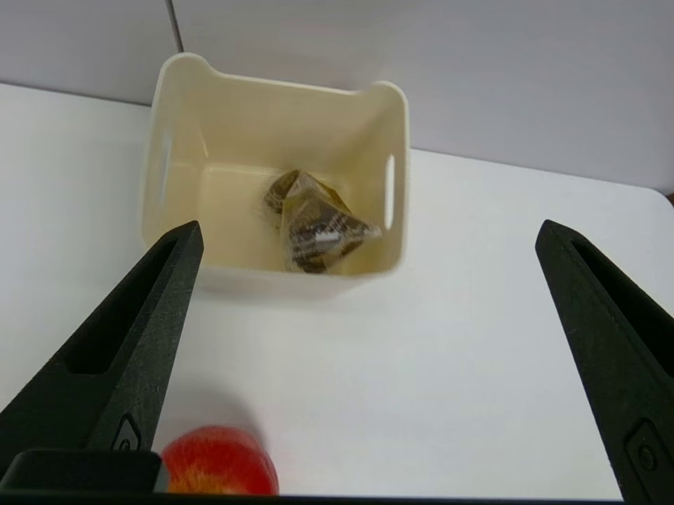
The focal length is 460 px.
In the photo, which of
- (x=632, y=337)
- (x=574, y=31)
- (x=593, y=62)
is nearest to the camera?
(x=632, y=337)

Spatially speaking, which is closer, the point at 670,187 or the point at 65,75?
the point at 65,75

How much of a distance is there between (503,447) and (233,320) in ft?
0.702

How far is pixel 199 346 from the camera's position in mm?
307

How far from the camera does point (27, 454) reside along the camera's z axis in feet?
0.186

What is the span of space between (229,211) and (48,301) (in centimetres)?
13.4

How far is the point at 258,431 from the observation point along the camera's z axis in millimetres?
303

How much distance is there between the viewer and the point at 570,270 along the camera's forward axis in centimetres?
10.4

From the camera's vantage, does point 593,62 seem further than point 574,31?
Yes

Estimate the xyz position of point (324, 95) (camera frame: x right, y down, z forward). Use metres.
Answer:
(-0.007, -0.084, 0.245)

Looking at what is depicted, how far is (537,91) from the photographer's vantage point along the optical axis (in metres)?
0.280

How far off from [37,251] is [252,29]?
20.6 cm

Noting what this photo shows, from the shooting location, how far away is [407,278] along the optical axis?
0.344 metres

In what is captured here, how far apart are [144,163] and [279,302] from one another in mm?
148

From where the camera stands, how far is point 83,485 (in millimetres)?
54

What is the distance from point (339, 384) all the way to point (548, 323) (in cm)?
17.1

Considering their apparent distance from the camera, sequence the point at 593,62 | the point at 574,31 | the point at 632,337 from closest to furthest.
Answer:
the point at 632,337, the point at 574,31, the point at 593,62

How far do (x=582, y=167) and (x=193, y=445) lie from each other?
13.79 inches

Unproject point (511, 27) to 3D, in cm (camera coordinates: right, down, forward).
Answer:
(8.7, -11.3, 23.0)

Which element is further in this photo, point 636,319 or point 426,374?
point 426,374

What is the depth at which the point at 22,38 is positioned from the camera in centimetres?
27.0

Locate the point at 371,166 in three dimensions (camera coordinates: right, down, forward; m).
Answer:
(0.021, -0.053, 0.283)

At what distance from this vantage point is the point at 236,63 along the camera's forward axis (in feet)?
0.904
